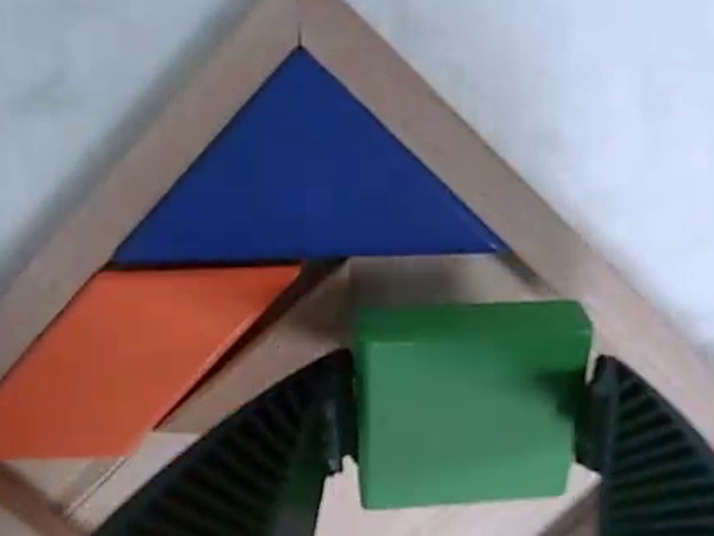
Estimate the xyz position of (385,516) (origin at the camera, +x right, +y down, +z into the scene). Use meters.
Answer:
(0.006, 0.050, 0.154)

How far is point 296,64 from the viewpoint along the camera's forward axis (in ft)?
0.413

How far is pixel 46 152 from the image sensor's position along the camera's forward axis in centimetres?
13.2

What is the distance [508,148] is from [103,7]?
7.1 cm

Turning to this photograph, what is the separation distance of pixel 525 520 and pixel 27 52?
4.97 inches

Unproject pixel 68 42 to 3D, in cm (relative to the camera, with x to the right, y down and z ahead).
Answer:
(-4.7, -3.7, 12.7)

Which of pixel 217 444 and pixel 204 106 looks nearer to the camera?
pixel 217 444

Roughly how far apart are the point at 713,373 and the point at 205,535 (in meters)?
0.103

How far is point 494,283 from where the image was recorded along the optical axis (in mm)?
140

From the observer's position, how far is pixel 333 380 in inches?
4.70

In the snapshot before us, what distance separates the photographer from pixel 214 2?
0.125 meters

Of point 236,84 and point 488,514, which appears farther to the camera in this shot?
point 488,514

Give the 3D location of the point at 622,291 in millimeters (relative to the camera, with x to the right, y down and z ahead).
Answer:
(50, 4, 139)

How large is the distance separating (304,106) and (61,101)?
0.040 meters

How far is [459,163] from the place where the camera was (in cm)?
13.1

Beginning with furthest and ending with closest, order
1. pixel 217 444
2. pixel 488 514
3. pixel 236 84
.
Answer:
pixel 488 514
pixel 236 84
pixel 217 444

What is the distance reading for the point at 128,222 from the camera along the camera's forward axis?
0.135 metres

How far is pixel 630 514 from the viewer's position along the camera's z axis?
0.296 ft

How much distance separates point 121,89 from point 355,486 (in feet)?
0.282

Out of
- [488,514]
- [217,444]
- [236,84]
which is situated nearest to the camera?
[217,444]

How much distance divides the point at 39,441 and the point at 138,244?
4.3cm

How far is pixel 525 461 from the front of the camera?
0.127 m
